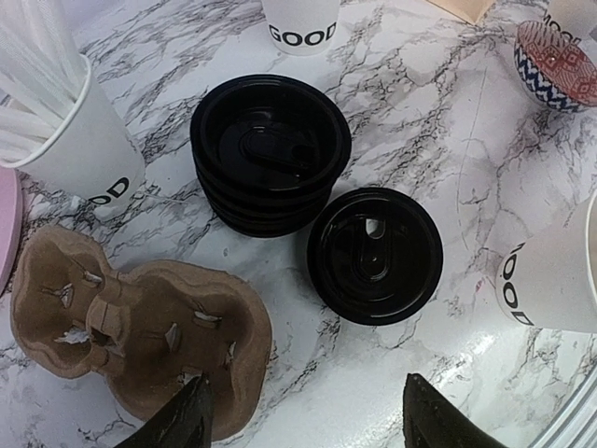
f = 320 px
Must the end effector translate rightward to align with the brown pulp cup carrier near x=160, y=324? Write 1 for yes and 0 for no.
0

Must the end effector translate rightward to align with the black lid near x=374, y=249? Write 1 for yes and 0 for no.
1

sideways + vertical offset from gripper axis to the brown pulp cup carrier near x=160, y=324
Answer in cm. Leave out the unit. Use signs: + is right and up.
(-10.1, -5.5)

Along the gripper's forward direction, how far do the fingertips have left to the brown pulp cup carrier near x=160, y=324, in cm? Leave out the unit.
9.0

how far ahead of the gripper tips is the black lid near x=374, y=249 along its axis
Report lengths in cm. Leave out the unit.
12.6

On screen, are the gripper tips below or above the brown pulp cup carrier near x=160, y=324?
below

